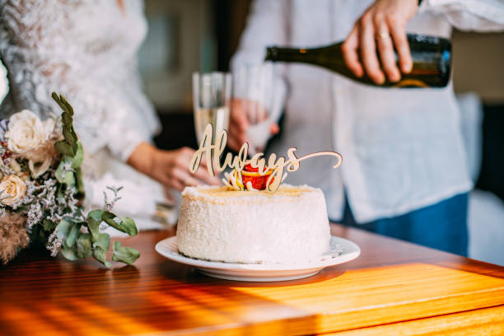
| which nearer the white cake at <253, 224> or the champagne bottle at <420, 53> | The white cake. |
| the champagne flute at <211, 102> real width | 61 millimetres. |
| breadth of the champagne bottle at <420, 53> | 100 millimetres. |
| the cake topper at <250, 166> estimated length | 191 millimetres. |
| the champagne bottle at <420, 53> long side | 311 millimetres. |
